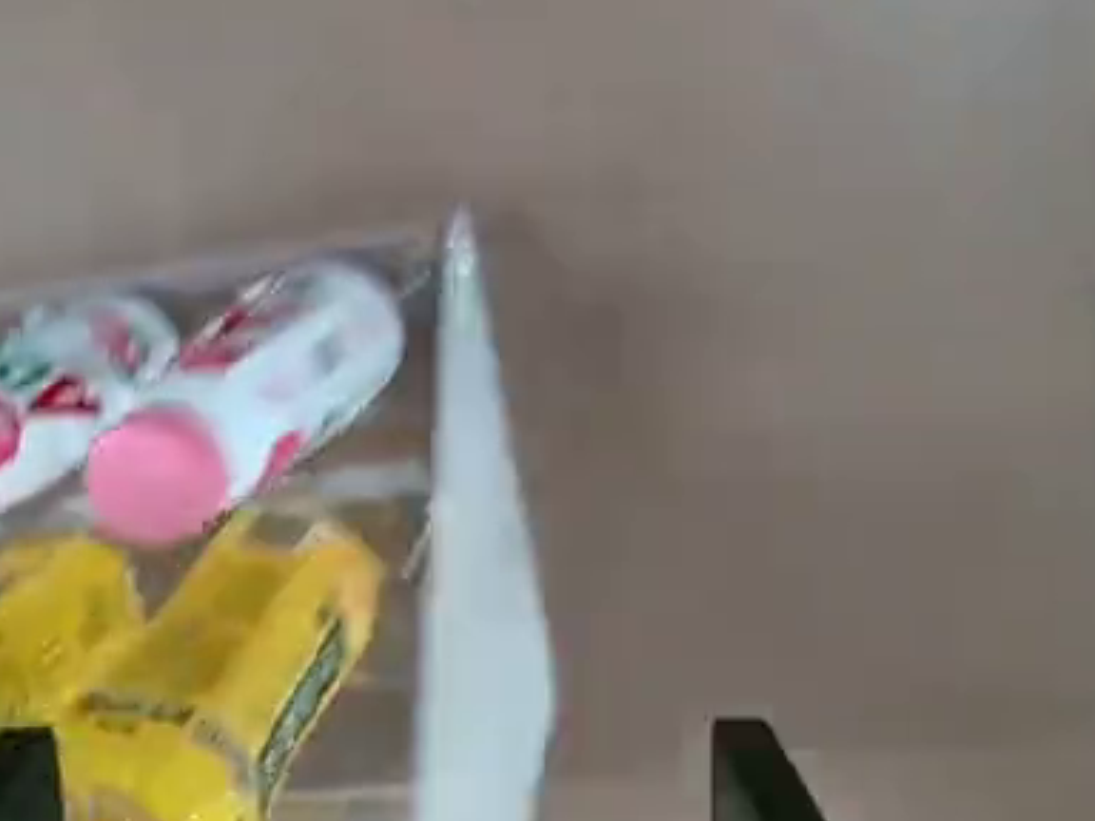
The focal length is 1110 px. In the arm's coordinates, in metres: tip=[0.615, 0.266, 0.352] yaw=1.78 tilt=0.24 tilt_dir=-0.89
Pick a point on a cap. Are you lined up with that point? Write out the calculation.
Cap: at (158, 480)
Going straight down, the gripper lands at: (605, 296)
Error right in the picture ≈ -0.114 m
Error up in the picture ≈ -0.023 m
Picture right, in the arm's axes = (cos(yaw), sin(yaw)) = (cos(1.78), sin(1.78)) = (-0.208, 0.978)
Picture up, in the arm's axes = (-sin(yaw), cos(yaw)) = (-0.978, -0.208)
Move = error right * picture right + error up * picture up = -0.114 * (-0.208, 0.978) + (-0.023) * (-0.978, -0.208) = (0.046, -0.107) m
Goal = tip + move = (0.615, 0.266) + (0.046, -0.107) = (0.661, 0.159) m
Distance to move = sqrt(0.046^2 + (-0.107)^2) = 0.116 m
Lined up (within 0.02 m)? 0.116 >= 0.02, so no
